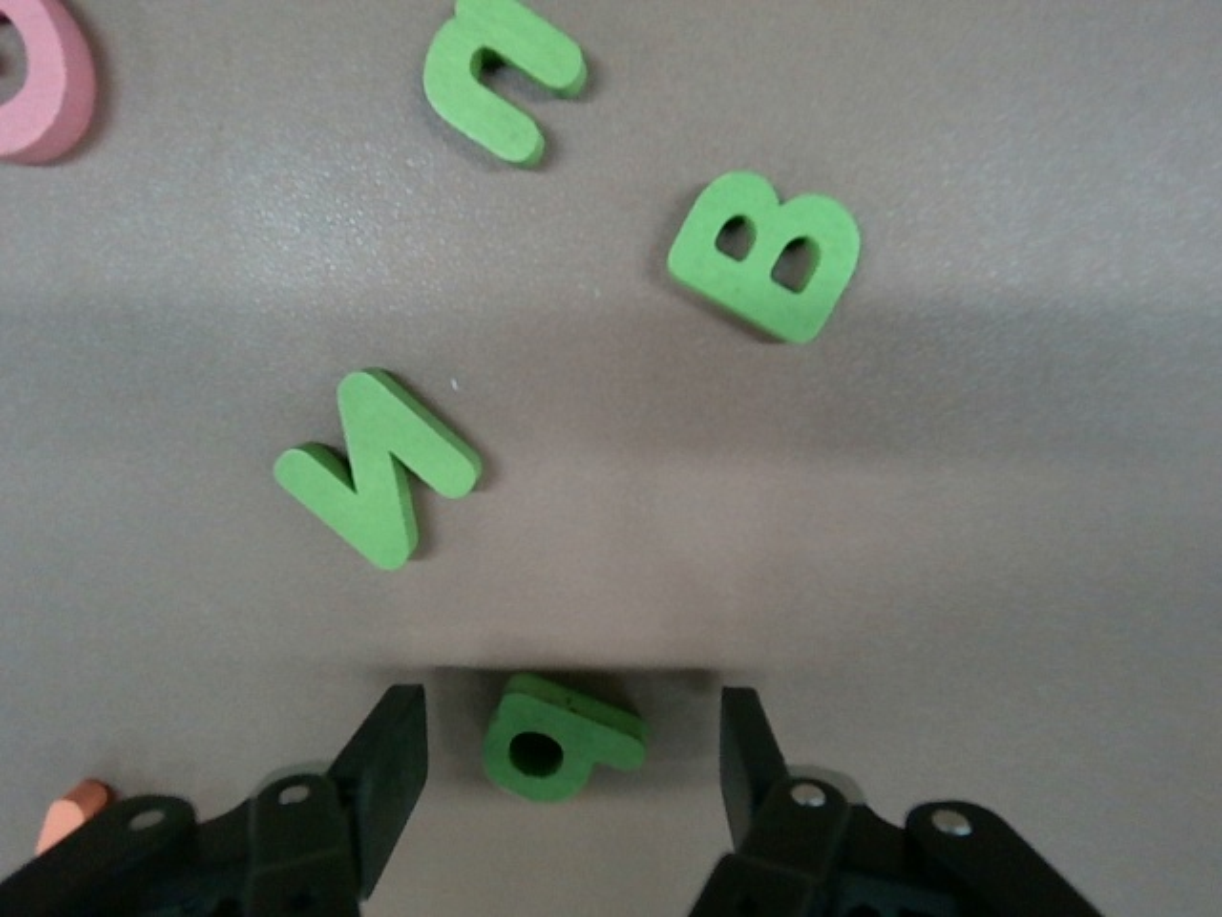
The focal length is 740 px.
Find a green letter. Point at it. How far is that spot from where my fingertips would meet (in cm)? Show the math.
Where the fingertips would meet: pixel (570, 746), depth ≈ 16.4 cm
Green letter: pixel (554, 734), depth ≈ 15.5 cm
Ahead = object depth − fingertip depth = 15.5 − 16.4 = -0.9 cm
Right of the fingertips ≈ -0.3 cm
Down from the fingertips ≈ -0.6 cm
Straight-line distance = √(ahead² + right² + down²) = √((-0.9)² + (-0.3)² + (-0.6)²) = 1.1 cm
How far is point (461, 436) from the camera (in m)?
0.150
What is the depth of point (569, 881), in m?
0.173
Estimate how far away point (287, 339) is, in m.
0.147
